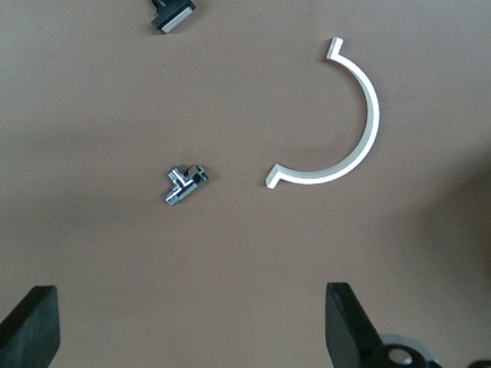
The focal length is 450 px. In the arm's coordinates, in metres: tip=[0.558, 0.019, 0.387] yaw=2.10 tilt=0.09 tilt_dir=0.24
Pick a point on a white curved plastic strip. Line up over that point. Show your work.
White curved plastic strip: pixel (281, 173)
Going straight down, the gripper lands at: (223, 116)
Error right in the image ≈ 0.068 m
Error up in the image ≈ -0.068 m
Image right, in the arm's axes = (cos(yaw), sin(yaw)) = (cos(2.10), sin(2.10)) = (-0.505, 0.863)
Image up, in the arm's axes = (-sin(yaw), cos(yaw)) = (-0.863, -0.505)
Move = error right × image right + error up × image up = 0.068 × (-0.505, 0.863) + (-0.068) × (-0.863, -0.505) = (0.024, 0.093) m
New position = tip + move = (0.558, 0.019) + (0.024, 0.093) = (0.582, 0.112) m
Distance to move = √(0.024² + 0.093²) = 0.096 m
Lined up before the move (within 0.02 m)? 0.096 ≥ 0.02, so no
